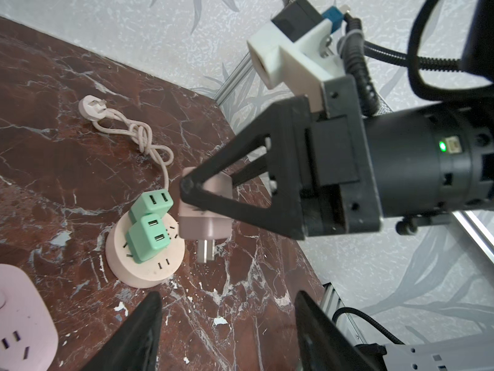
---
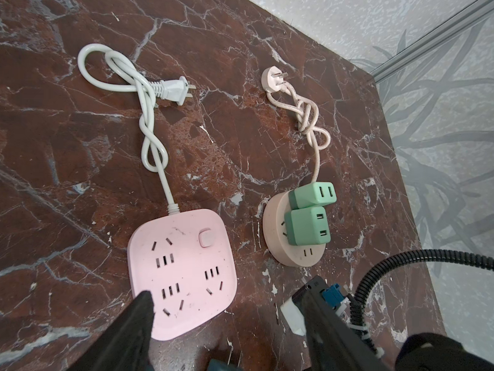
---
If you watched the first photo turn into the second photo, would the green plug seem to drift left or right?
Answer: right
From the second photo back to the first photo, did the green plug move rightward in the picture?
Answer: no
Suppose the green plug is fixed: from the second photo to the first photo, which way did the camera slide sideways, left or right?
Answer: right
